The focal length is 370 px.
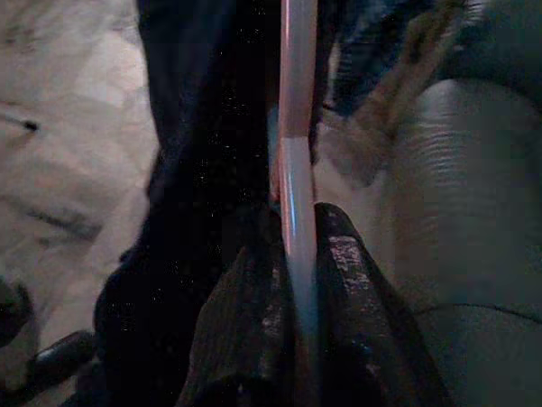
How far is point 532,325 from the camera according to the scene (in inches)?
17.19

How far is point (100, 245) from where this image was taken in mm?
823

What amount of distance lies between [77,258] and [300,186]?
85.2 centimetres

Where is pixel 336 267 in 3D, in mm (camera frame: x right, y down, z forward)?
(12, 12, 67)

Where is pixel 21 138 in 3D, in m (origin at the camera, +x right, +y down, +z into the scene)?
(-0.656, -0.171, 0.934)

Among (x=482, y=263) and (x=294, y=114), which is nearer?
(x=294, y=114)

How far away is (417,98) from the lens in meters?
0.822

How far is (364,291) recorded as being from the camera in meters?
0.063

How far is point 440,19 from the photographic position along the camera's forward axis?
890mm

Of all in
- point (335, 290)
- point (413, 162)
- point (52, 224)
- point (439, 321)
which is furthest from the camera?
point (52, 224)

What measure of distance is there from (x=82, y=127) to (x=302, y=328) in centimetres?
110.3

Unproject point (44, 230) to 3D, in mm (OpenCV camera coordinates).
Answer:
(-517, 62, 817)

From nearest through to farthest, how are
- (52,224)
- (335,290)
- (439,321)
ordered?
(335,290)
(439,321)
(52,224)

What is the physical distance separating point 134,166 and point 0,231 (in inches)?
13.13

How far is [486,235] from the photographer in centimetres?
50.7

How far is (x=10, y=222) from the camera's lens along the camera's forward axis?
31.99 inches

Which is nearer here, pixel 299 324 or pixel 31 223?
pixel 299 324

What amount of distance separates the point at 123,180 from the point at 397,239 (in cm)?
68.7

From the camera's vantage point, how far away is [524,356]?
1.363 feet

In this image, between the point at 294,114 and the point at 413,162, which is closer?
the point at 294,114

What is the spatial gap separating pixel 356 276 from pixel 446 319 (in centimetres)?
46.0

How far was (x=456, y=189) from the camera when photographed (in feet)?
1.850

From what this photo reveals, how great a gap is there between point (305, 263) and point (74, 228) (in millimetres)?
893
